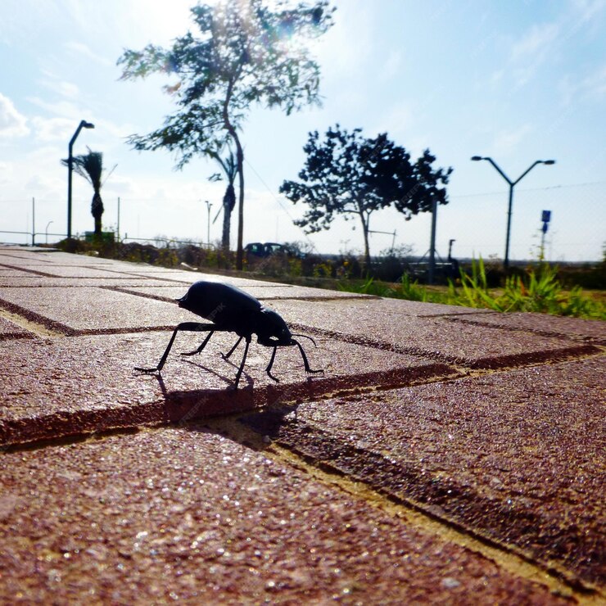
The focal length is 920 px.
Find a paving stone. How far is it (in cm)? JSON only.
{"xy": [429, 334], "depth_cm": 29.6}
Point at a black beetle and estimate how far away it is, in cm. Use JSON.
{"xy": [233, 321], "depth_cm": 25.2}
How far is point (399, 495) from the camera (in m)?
0.21
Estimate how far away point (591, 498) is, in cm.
21.0
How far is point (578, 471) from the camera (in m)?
0.21
